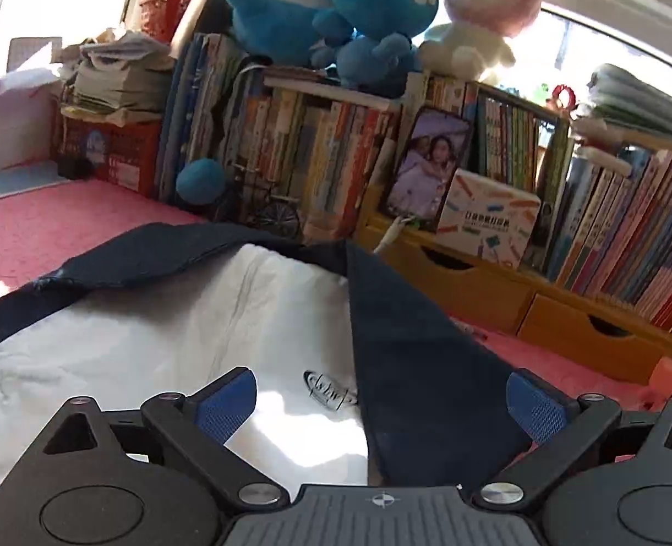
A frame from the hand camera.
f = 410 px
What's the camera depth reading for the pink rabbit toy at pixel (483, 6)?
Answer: approx. 46.7cm
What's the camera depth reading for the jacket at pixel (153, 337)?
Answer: approx. 35.2cm
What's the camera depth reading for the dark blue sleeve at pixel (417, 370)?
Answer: approx. 28.6cm
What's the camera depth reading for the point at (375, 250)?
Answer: approx. 52.1cm
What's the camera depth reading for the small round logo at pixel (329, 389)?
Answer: approx. 27.9cm
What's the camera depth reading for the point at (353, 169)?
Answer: approx. 57.4cm
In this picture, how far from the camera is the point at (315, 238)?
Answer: approx. 58.1cm
